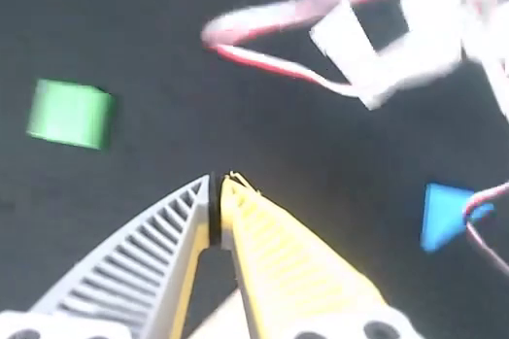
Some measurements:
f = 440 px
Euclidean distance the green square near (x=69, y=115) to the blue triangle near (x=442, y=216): 0.22 meters.
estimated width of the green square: 0.05 meters.
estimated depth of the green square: 0.27 meters.
